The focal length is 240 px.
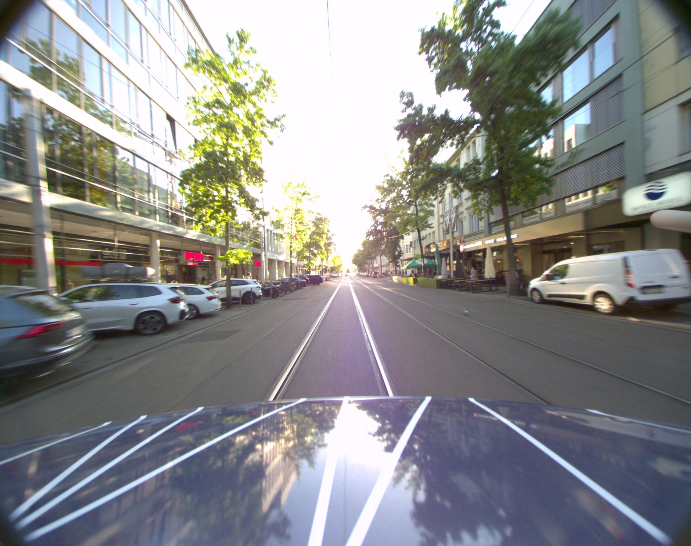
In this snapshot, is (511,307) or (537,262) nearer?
(511,307)

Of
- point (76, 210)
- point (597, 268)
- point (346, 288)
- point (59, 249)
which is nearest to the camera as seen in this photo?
point (597, 268)

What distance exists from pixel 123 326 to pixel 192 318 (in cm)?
280

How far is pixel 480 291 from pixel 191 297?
17.0 meters

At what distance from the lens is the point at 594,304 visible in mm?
7486

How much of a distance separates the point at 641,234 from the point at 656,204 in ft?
12.4

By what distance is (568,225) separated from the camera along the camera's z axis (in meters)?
11.2

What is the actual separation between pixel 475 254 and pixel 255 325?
2245cm

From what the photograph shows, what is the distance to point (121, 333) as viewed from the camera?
697cm

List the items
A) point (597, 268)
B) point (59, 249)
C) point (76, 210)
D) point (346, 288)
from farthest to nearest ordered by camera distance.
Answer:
point (346, 288)
point (59, 249)
point (76, 210)
point (597, 268)

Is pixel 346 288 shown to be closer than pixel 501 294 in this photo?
No

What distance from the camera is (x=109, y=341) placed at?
7203mm

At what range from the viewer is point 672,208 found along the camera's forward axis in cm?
764

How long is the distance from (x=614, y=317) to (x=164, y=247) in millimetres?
23284

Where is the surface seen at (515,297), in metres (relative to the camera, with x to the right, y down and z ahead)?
(8.81, 1.12, 12.67)

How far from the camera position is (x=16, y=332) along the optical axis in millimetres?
3499

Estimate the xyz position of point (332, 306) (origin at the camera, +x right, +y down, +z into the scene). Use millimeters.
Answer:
(-745, 1565, 12150)

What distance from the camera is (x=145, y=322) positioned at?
717 centimetres

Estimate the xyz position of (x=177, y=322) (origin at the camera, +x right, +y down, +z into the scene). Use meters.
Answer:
(-5.41, 1.50, 7.75)

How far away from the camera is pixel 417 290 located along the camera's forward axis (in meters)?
20.1

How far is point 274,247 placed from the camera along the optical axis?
1288 inches

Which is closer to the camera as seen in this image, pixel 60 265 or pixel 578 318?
pixel 578 318

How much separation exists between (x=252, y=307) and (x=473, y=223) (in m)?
22.6
